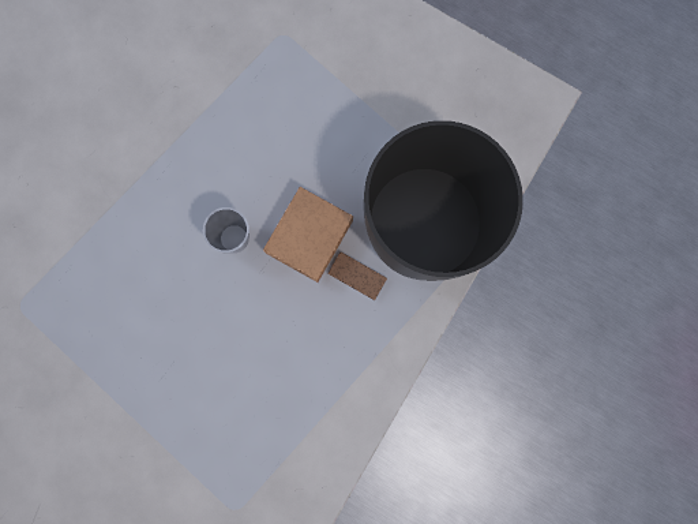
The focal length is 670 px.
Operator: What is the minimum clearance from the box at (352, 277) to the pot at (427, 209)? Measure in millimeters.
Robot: 11
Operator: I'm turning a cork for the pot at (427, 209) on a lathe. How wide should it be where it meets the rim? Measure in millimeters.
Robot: 142
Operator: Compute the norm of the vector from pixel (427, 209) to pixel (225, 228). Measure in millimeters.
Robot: 230
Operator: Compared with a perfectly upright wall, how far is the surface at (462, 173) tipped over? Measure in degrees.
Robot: 7
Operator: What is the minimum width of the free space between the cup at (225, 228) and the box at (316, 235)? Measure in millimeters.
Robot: 19
